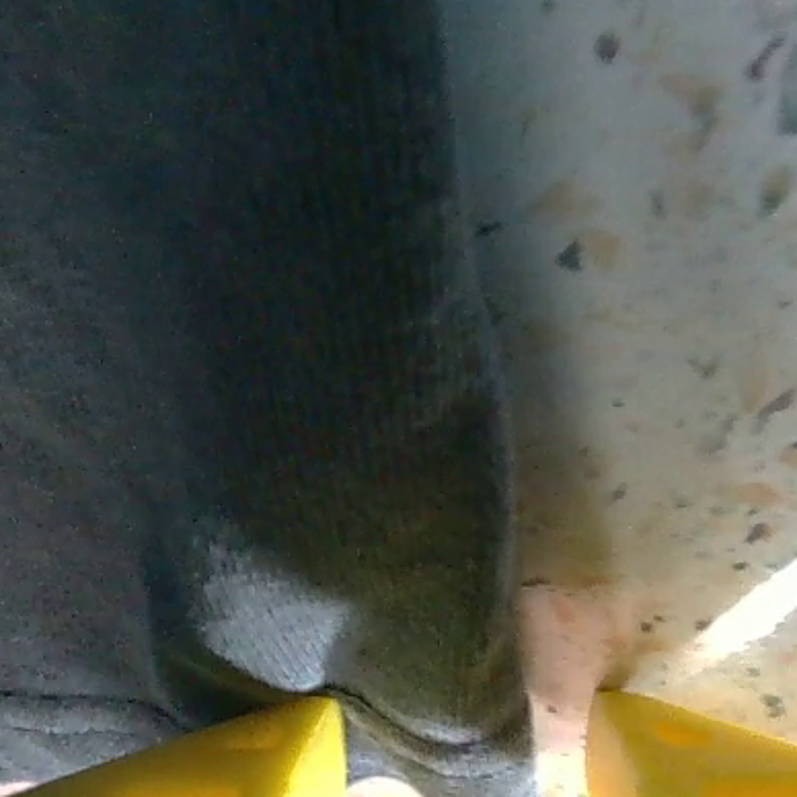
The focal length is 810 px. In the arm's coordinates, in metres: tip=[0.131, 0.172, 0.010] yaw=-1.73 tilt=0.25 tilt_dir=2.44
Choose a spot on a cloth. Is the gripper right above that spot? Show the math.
Cloth: at (148, 424)
Spot straight below the gripper: (462, 732)
Offset right in the image ≈ -0.025 m
Offset up in the image ≈ 0.046 m
Image right, in the arm's axes = (cos(yaw), sin(yaw)) = (cos(-1.73), sin(-1.73)) = (-0.159, -0.987)
Image up, in the arm's axes = (-sin(yaw), cos(yaw)) = (0.987, -0.159)
Move = offset right × image right + offset up × image up = -0.025 × (-0.159, -0.987) + 0.046 × (0.987, -0.159) = (0.049, 0.017) m
Target = tip + move = (0.131, 0.172) + (0.049, 0.017) = (0.180, 0.189) m
Distance to move = √(0.049² + 0.017²) = 0.052 m
Lined up (within 0.02 m)? 0.052 ≥ 0.02, so no
